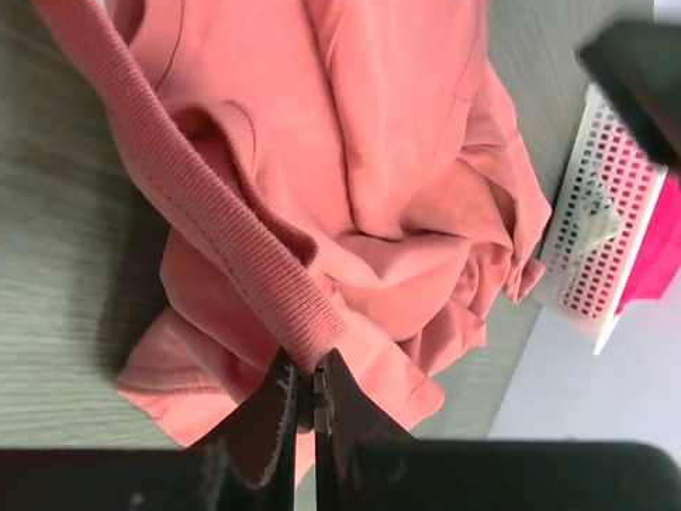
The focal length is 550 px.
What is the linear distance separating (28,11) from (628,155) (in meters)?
0.60

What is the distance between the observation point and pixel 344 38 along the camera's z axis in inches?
9.57

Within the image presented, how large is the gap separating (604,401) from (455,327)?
1.863 feet

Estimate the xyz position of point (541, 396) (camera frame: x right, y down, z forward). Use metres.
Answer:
(0.323, 0.228, 0.890)

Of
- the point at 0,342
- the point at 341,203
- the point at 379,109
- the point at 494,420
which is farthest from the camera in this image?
the point at 494,420

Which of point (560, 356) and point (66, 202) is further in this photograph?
point (560, 356)

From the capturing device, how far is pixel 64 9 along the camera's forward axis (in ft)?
0.43

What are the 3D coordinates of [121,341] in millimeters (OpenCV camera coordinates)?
(-85, 33, 210)

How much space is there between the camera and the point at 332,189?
289 millimetres

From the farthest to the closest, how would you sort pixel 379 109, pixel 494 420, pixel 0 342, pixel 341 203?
pixel 494 420, pixel 341 203, pixel 379 109, pixel 0 342

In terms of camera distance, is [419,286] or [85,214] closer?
[85,214]

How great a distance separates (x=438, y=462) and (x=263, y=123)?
0.700 ft

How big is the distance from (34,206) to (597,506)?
17.6 cm

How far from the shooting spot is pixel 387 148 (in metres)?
0.30

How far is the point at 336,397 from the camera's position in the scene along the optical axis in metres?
0.10

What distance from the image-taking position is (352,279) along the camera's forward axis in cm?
27.7

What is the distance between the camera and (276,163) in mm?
237

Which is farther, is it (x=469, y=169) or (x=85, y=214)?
(x=469, y=169)

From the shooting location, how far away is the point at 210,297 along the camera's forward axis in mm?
180

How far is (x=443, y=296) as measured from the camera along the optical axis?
15.44 inches

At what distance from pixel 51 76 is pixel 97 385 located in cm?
11.3

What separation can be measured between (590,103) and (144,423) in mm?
593

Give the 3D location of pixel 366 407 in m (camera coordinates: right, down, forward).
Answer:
(0.004, 0.026, 0.093)
